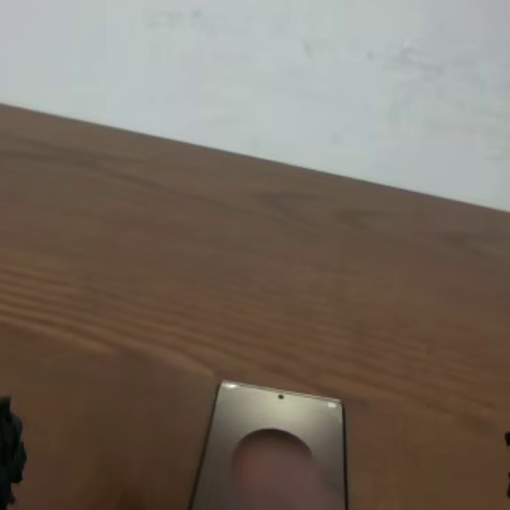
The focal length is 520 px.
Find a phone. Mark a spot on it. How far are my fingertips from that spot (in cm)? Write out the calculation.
Where the fingertips would meet: pixel (272, 428), depth ~ 9.5 cm
Phone: pixel (273, 460), depth ~ 27.8 cm
Ahead = object depth - fingertip depth = 27.8 - 9.5 = 18.3 cm
Right of the fingertips ~ -0.2 cm
Down from the fingertips ~ 8.2 cm
Total distance = sqrt(ahead**2 + right**2 + down**2) = sqrt(18.3**2 + (-0.2)**2 + 8.2**2) = 20.1 cm
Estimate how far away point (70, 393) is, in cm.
28.9
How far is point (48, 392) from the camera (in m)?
0.29
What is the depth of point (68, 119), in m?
0.61
